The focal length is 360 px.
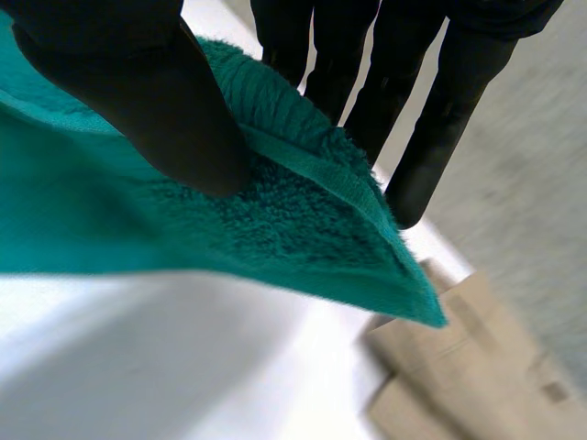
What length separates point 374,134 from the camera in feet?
0.429

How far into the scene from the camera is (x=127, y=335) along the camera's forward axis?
19.4 centimetres

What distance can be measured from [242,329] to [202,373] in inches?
1.72

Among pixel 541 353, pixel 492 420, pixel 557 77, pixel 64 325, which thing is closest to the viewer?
pixel 64 325

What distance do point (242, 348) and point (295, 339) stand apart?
0.049 meters

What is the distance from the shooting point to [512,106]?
53.5 cm

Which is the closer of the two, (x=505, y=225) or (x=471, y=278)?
(x=471, y=278)

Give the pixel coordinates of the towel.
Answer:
(230, 221)

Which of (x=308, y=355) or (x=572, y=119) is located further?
(x=572, y=119)

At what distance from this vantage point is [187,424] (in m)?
0.185

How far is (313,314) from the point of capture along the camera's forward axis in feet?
0.971

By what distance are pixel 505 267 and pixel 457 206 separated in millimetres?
127

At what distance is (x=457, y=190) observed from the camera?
1.979ft

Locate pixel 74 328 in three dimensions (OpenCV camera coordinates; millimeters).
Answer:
(-108, 56, 180)

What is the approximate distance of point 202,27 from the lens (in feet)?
1.858

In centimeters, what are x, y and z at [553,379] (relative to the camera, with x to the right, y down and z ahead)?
(24.6, 15.1, 33.4)

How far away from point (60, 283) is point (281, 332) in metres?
0.145

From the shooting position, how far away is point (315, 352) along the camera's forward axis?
0.890ft
